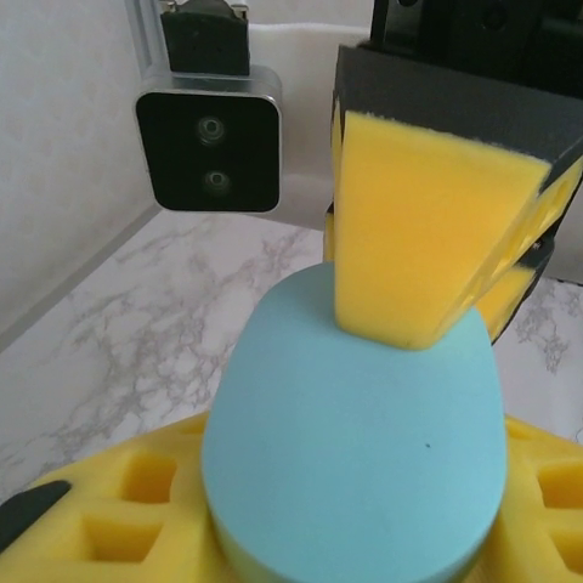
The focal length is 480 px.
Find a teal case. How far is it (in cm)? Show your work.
Pixel: (352, 454)
Endpoints: (208, 422), (503, 422)
Size in pixels = 503 − 208 = 295 px
True size ≈ 4.0 cm
Depth = focal length × true size ÷ size in pixels = 480 × 4.0 ÷ 295 = 6.5 cm
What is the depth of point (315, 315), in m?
0.075
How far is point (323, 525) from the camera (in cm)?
5.6
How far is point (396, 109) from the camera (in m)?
0.075
